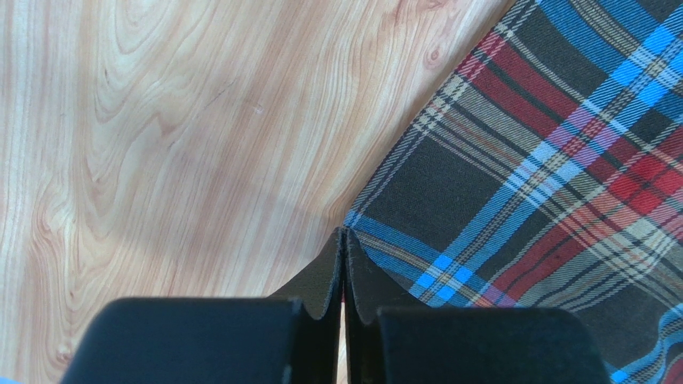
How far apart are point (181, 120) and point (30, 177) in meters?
0.081

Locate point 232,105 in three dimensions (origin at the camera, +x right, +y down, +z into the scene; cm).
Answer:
(-4.6, -3.6, 14.0)

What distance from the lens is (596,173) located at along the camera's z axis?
0.140m

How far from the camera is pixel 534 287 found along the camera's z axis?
162 mm

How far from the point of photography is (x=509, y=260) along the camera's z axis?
0.518 ft

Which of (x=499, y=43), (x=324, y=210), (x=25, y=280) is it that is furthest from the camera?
(x=25, y=280)

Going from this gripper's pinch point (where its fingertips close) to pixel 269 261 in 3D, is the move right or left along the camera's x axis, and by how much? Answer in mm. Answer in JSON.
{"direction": "left", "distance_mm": 37}

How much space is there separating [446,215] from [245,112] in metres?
0.095

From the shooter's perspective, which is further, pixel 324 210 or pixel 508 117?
pixel 324 210

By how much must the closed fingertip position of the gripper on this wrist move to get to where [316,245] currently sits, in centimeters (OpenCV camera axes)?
(-1.3, 0.5, 1.4)

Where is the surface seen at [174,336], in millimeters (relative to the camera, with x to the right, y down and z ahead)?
(-15, 13, 31)

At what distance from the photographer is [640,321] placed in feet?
0.536

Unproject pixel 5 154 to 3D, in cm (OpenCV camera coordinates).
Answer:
(-15.3, -1.8, 15.4)

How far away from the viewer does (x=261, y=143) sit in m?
0.146

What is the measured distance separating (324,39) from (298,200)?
0.068 metres

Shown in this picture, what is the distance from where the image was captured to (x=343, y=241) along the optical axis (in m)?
0.130

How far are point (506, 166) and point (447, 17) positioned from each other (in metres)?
0.062

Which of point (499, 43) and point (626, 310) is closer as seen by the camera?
point (499, 43)

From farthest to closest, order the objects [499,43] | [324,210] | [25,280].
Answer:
[25,280] → [324,210] → [499,43]

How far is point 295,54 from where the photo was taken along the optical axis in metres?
0.131

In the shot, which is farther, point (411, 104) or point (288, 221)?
point (288, 221)

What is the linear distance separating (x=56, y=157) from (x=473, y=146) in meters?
0.182

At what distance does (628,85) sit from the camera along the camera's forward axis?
0.127 meters

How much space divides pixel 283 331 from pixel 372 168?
0.392 feet

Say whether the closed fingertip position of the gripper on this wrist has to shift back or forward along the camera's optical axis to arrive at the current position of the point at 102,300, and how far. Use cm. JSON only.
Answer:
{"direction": "forward", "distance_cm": 3.5}

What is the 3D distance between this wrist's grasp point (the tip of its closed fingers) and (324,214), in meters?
0.016

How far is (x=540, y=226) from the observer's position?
0.495 ft
